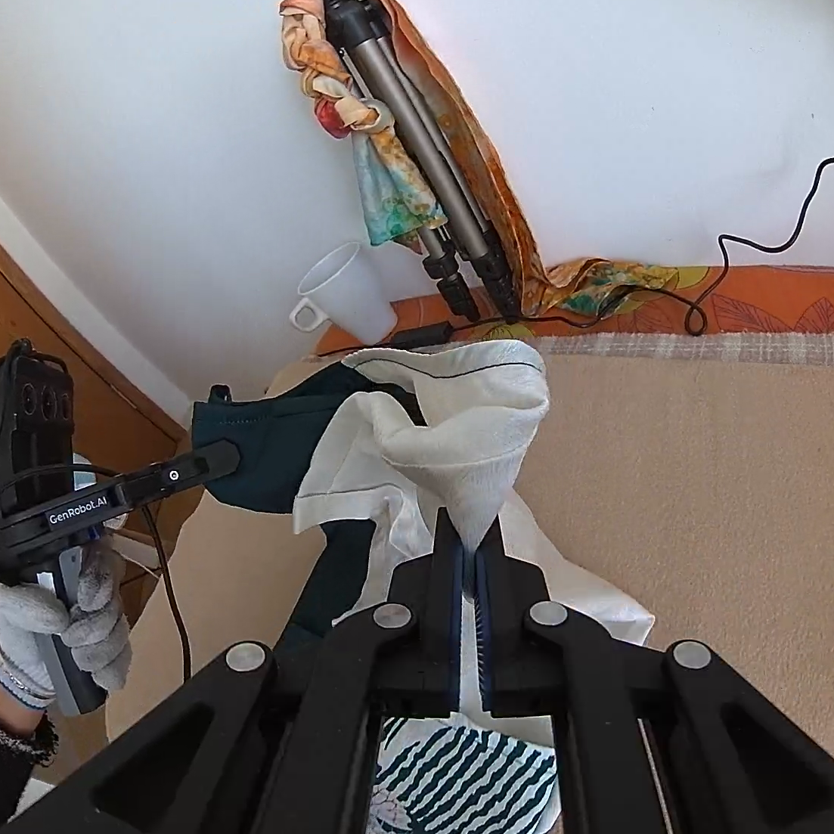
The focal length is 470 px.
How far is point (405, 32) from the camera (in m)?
0.24
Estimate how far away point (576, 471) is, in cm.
27.4
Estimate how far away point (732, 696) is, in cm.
5.1
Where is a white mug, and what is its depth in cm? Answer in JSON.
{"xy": [342, 289], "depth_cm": 45.8}
